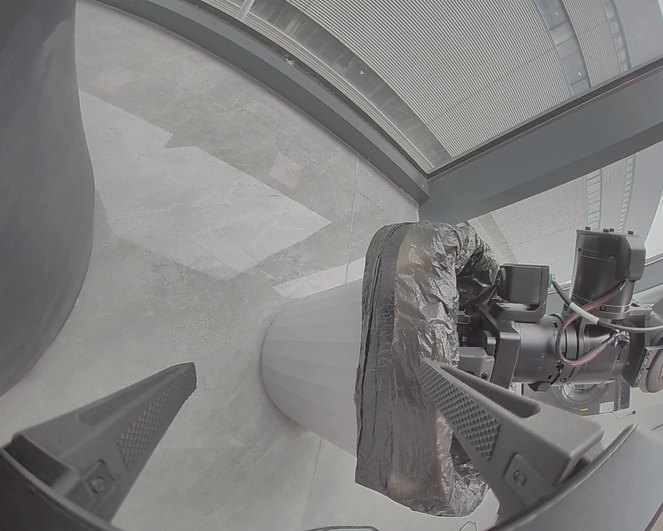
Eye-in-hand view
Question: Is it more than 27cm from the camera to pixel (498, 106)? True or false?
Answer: true

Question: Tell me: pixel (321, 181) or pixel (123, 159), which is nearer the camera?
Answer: pixel (123, 159)

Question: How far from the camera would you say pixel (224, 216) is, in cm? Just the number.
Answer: 29.1

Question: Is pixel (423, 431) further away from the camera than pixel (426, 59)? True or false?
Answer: false

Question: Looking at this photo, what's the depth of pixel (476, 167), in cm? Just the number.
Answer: 55.7

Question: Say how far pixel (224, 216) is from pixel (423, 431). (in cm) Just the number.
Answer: 30.4

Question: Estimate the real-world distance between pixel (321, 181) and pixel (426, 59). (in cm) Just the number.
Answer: 35.5

